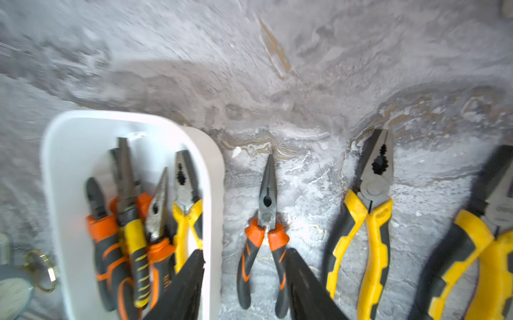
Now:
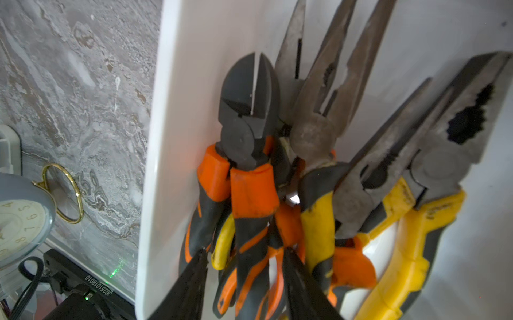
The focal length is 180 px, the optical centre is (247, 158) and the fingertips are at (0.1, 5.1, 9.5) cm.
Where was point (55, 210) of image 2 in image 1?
[34, 284]
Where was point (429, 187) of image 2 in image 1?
[185, 205]
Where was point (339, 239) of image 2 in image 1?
[153, 240]
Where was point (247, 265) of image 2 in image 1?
[107, 264]
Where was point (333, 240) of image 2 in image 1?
[143, 241]
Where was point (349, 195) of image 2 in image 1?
[150, 219]
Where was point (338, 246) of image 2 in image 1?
[154, 244]
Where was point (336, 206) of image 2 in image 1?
[147, 225]
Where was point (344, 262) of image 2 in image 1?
[153, 251]
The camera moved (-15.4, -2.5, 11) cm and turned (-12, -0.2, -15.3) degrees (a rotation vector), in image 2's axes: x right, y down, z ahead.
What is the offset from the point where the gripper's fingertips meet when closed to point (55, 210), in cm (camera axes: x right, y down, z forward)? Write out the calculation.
In image 1: (34, 284)
Lens distortion: small, but non-square pixels can throw off triangulation
Estimated depth ≈ 19.9 cm
Right of the camera ≈ -21.3 cm
Down from the camera ≈ 5.4 cm
Offset = (right, down, depth) − fingertips = (-21.3, 5.4, 19.9) − (0.1, 5.1, 9.5) = (-21.4, 0.3, 10.4) cm
Between the fingers? no
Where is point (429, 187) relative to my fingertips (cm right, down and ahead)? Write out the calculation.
In image 1: (185, 205)
Lens distortion: small
With the camera's turn undone = (185, 205) rotated by (12, 0.2, 15.3) degrees = (182, 149)
Disparity in x = 182 − 429 = -247 px
Pixels from centre = 182 − 247 = -65 px
Depth = (focal length × move right − pixels from centre × move ahead) ÷ disparity = (180 × (-15.4) − (-65) × 11) ÷ (-247) = (-2772 − (-715)) ÷ (-247) = -2057 ÷ (-247) = 8.3 cm
Right of the camera = (x − centre x) × depth ÷ focal length = (429 − 247) × 8.3 ÷ 180 = 8.4 cm
Down from the camera = (y − centre y) × depth ÷ focal length = (187 − 158) × 8.3 ÷ 180 = 1.3 cm
Offset = (right, down, depth) − fingertips = (8.4, 1.3, 8.3) − (0.1, 5.1, 9.5) = (8.3, -3.8, -1.2) cm
Between the fingers? no
